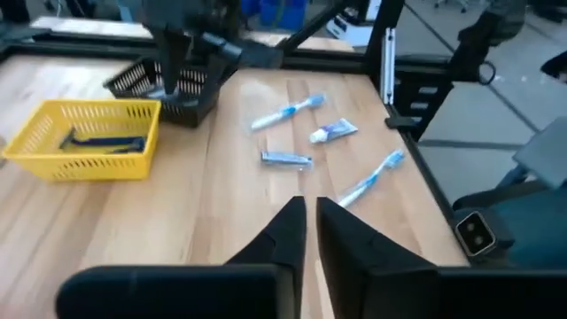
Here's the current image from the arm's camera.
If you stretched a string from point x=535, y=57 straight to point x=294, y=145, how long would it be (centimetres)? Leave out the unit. 394.9
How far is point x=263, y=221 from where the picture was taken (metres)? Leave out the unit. 0.357
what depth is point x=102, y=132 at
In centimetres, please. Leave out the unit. 42.1
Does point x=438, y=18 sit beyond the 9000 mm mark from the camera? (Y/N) N
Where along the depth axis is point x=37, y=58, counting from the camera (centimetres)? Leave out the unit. 55.0
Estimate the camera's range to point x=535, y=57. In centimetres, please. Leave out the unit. 310.0
